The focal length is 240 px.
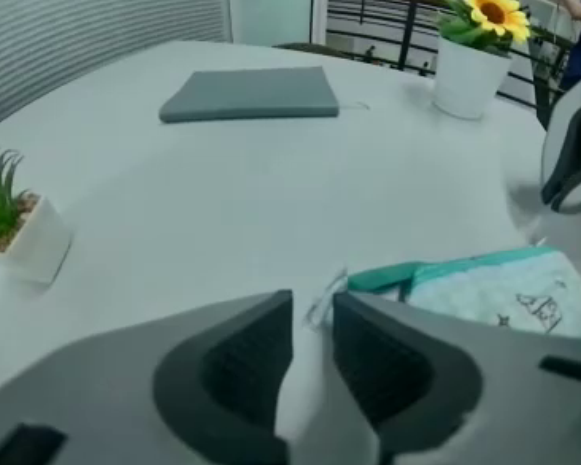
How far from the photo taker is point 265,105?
0.250 meters

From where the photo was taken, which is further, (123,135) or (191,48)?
(191,48)

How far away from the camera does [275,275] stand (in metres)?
0.148

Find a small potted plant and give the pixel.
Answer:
[3,213]

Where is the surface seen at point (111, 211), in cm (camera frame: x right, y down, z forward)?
(-14.8, -1.0, 17.9)

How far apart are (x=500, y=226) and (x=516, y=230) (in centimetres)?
1.6

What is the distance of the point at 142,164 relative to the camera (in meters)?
0.213

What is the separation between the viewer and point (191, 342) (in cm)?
7.9

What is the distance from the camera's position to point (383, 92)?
0.300 meters

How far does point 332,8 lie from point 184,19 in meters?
2.902

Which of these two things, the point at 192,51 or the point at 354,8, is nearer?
the point at 192,51

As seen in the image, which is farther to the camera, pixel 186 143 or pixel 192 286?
pixel 186 143

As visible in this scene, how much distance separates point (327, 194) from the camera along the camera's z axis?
18.4 centimetres

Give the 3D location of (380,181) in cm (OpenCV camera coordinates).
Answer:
(7.6, -4.1, 19.0)

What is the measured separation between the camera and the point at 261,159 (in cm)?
21.2

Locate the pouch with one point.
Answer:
[519,297]

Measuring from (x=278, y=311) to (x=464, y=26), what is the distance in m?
0.329

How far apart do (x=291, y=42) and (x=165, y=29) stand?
57.18 inches

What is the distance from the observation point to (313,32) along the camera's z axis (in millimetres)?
1590
